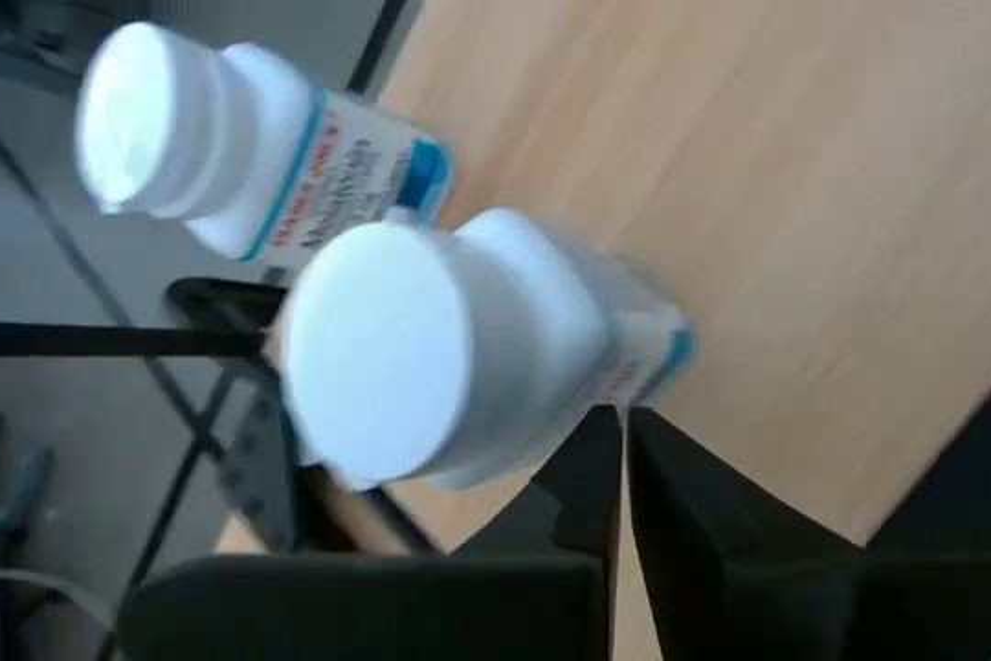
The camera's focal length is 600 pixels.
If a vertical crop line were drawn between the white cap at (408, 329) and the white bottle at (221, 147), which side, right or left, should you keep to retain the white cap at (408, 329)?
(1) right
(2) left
(1) right
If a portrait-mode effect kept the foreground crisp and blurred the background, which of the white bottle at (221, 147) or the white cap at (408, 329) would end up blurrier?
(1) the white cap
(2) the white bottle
(2) the white bottle
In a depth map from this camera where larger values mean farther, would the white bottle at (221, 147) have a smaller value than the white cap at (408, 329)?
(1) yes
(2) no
(2) no
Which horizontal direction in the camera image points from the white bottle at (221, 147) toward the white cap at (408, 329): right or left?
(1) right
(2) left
(1) right
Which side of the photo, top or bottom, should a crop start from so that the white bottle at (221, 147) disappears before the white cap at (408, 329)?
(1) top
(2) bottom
(1) top
